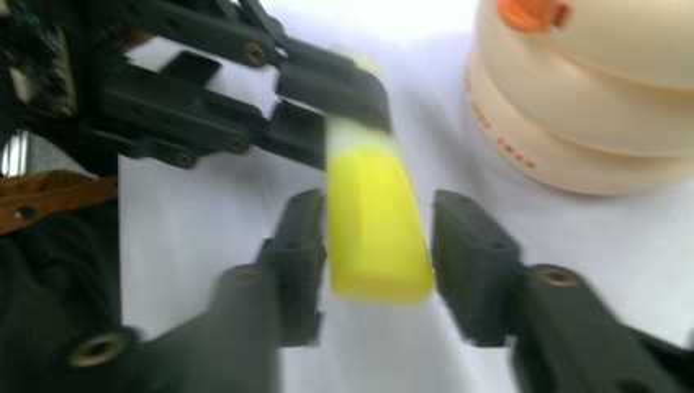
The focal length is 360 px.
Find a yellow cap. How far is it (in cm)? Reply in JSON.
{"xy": [377, 221], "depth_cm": 8.2}
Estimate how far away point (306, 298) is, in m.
0.074
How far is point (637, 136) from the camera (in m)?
0.102
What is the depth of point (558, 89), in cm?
10.4
